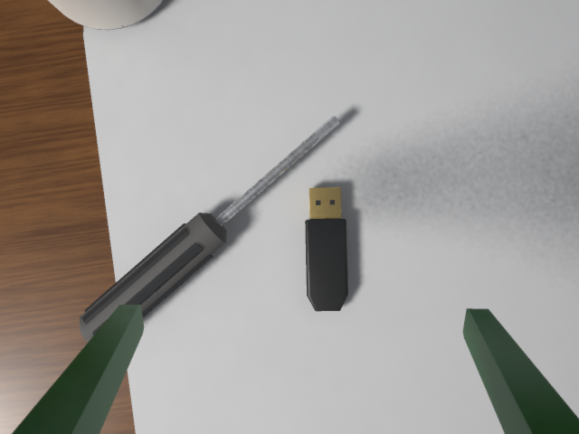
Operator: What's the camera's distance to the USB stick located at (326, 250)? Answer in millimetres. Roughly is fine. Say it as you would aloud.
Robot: one hundred ninety-six millimetres
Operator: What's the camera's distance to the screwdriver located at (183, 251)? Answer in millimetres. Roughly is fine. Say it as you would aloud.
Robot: one hundred eighty-nine millimetres
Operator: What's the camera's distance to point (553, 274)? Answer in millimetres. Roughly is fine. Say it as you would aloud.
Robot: two hundred millimetres
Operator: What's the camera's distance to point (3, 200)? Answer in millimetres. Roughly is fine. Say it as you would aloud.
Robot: two hundred ten millimetres
